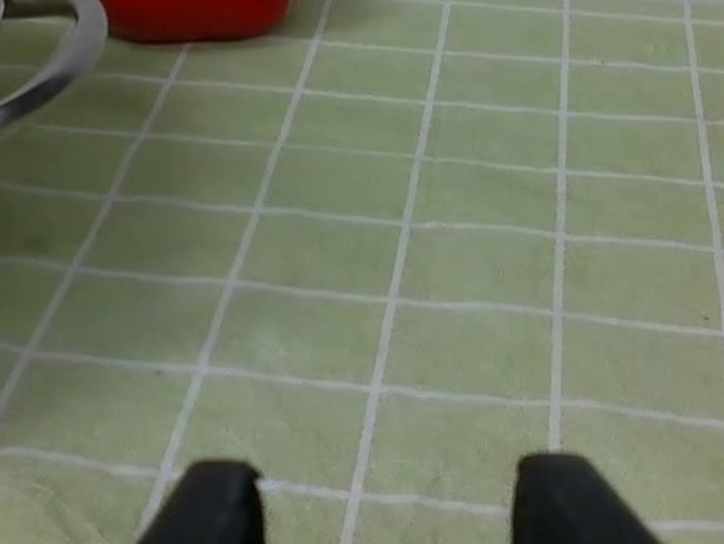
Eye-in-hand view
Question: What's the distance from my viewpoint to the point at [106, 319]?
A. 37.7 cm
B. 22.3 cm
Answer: A. 37.7 cm

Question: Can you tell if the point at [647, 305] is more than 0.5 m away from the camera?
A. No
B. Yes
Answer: A. No

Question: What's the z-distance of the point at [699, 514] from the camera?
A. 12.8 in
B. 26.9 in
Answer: A. 12.8 in

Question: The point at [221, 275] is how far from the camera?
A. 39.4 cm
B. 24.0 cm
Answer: A. 39.4 cm

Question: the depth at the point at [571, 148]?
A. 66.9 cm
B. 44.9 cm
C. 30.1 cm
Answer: B. 44.9 cm

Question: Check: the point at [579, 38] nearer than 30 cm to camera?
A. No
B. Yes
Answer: A. No

